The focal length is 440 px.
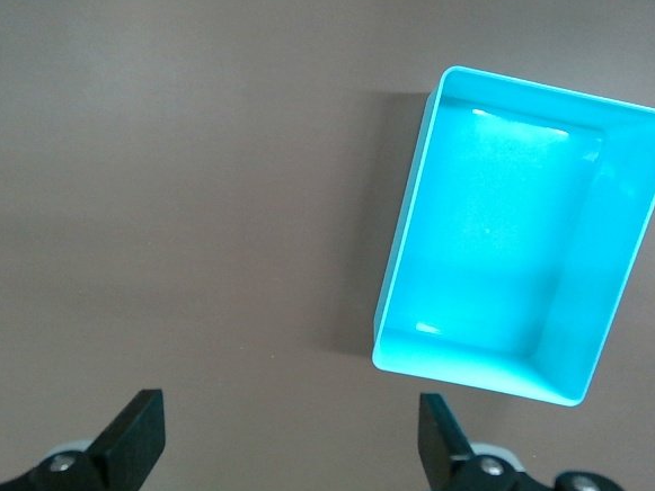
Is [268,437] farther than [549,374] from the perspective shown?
Yes

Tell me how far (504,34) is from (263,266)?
39.6 centimetres

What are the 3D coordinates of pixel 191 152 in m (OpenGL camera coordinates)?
(-0.166, 0.113, -0.528)

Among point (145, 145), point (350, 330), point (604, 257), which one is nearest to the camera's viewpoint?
point (604, 257)

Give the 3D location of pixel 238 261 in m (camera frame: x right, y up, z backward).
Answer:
(-0.114, -0.021, -0.556)

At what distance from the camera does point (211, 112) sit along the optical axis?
0.518 m

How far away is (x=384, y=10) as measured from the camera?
0.493 metres

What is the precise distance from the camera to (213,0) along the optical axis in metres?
0.492

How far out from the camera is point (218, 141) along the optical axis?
0.525 metres

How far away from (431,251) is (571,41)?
0.290 metres

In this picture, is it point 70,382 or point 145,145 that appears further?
point 70,382

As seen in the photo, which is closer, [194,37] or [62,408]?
[194,37]

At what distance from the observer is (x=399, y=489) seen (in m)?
0.625

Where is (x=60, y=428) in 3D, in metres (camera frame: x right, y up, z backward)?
(-0.379, -0.260, -0.611)

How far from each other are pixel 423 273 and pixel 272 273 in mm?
193

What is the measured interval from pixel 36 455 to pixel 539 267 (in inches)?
29.34

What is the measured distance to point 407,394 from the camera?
593 millimetres

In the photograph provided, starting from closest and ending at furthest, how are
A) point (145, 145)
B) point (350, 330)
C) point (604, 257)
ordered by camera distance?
point (604, 257) → point (145, 145) → point (350, 330)

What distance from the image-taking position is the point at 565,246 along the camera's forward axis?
1.803 ft

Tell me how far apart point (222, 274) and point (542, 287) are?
1.353 feet

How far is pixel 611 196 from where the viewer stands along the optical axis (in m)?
0.495

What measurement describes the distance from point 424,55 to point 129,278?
45.8cm

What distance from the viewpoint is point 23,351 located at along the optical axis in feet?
1.925
